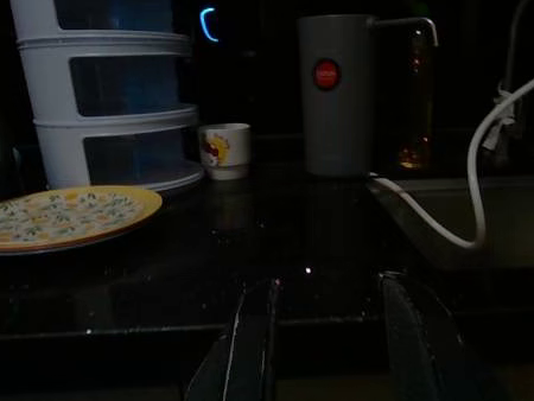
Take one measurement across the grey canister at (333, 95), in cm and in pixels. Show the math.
Actual size ≈ 10.8 cm
Opposite edges: (302, 96), (373, 95)
Size in the image = √((373 − 302)² + (96 − 95)²) = 71 px
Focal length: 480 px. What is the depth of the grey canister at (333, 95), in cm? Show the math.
Depth = focal length × actual size ÷ size in the image = 480 × 10.8 ÷ 71 = 73.0 cm
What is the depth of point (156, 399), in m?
0.378
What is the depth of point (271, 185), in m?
0.725
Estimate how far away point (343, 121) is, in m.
0.723
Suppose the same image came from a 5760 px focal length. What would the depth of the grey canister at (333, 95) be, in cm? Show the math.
Depth = focal length × actual size ÷ size in the image = 5760 × 10.8 ÷ 71 = 876.2 cm
